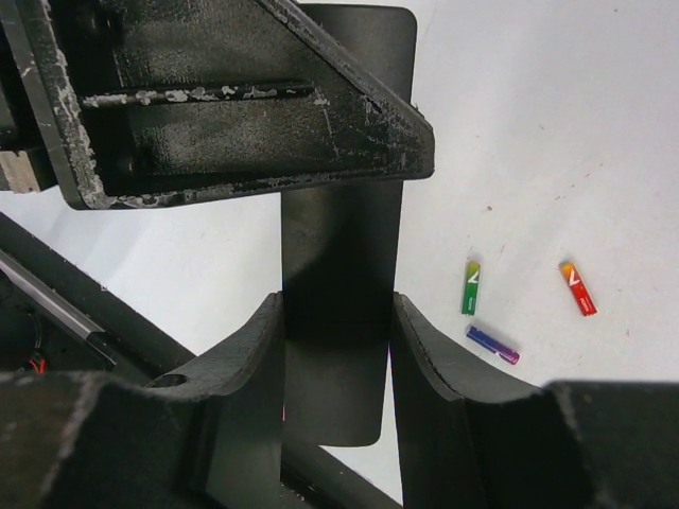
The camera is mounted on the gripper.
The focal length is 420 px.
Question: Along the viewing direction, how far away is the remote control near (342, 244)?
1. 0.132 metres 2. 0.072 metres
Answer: 1.

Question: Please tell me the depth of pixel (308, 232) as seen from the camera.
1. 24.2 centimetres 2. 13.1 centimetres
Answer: 2.

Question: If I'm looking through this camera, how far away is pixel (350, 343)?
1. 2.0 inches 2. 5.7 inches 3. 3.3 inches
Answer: 2.

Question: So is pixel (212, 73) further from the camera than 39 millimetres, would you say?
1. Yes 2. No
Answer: 1.

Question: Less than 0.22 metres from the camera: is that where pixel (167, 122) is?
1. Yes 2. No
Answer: 1.

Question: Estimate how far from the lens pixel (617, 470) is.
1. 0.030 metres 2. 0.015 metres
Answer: 1.

